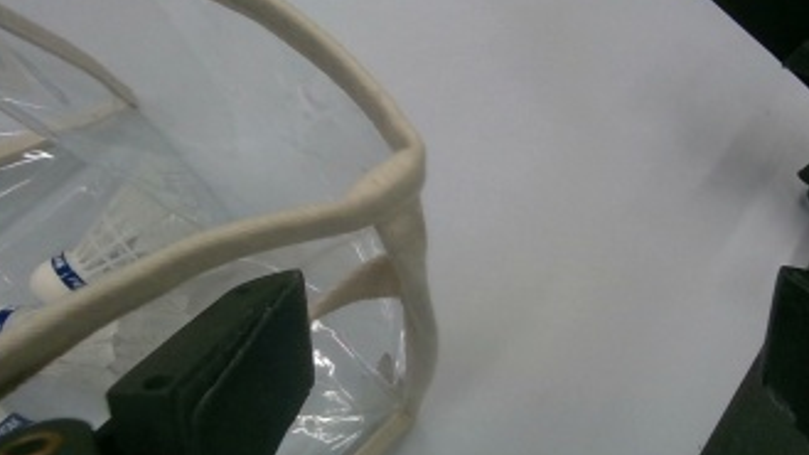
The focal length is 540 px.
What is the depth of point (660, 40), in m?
0.501
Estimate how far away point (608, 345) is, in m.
0.351
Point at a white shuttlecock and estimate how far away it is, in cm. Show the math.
Location: (106, 249)
Edges: (31, 272), (164, 207)
Span in pixels = √((164 − 31)² + (272 − 207)²) = 148 px
Real span ≈ 6.9 cm
Depth = focal length × real span / span in pixels = 540 × 6.9 / 148 = 25.2 cm
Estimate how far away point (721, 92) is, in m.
0.501
